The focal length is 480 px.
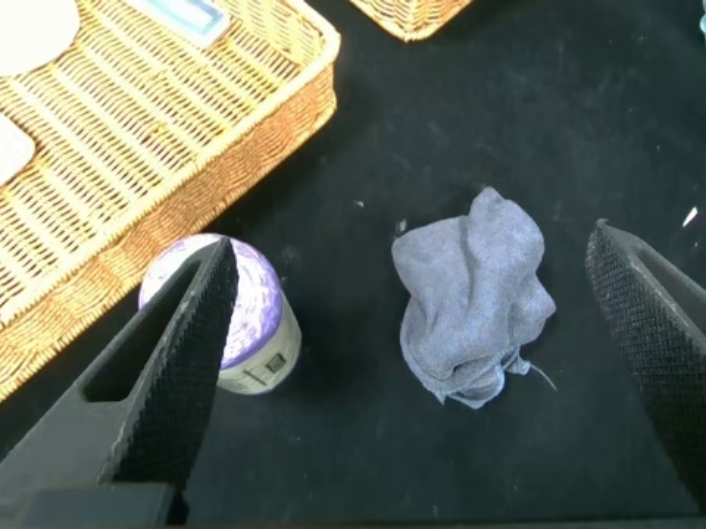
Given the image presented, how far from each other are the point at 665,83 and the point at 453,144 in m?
0.212

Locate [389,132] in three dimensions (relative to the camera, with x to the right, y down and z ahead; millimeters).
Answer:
(29, -104, 373)

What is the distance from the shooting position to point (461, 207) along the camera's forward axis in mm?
352

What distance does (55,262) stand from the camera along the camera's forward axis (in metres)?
0.325

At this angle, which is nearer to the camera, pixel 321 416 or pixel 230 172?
pixel 321 416

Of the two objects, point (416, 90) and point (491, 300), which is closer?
point (491, 300)

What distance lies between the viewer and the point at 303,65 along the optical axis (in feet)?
1.213

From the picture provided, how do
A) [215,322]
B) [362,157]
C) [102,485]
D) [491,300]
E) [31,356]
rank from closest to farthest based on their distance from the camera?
1. [102,485]
2. [215,322]
3. [491,300]
4. [31,356]
5. [362,157]

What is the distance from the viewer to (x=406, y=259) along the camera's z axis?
294mm

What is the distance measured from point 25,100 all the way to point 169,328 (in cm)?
36.9

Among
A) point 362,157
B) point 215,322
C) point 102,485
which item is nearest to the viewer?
point 102,485

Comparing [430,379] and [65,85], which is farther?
[65,85]

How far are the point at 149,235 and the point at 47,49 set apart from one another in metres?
0.200

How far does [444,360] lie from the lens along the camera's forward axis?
0.267 metres

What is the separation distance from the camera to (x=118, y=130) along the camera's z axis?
1.174 ft

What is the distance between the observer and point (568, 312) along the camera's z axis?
0.327 metres

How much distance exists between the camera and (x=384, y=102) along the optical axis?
38.3 cm

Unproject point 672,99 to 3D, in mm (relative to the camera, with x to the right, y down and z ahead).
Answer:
(281, -145, 401)

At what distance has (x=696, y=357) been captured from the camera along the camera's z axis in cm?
8.0

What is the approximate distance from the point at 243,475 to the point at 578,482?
0.206 meters

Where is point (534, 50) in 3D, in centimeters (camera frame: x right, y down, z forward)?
(16.1, -19.0, 41.1)

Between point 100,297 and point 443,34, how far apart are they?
0.343m

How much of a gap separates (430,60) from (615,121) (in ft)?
0.541
